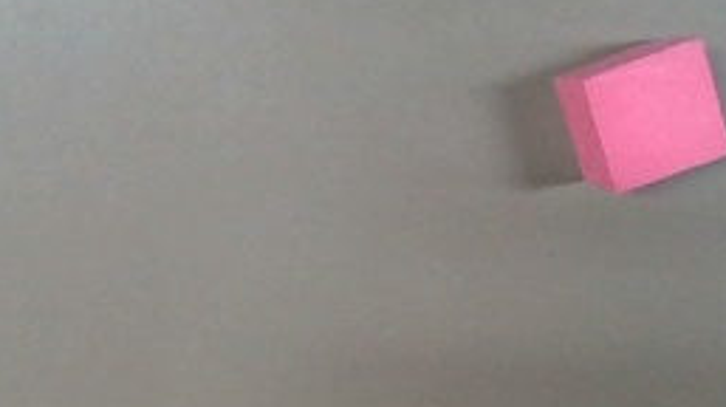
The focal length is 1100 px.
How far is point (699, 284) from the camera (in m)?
0.603
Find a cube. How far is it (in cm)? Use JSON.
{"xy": [648, 122], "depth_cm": 52.9}
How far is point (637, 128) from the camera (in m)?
0.530
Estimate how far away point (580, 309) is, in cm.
60.9
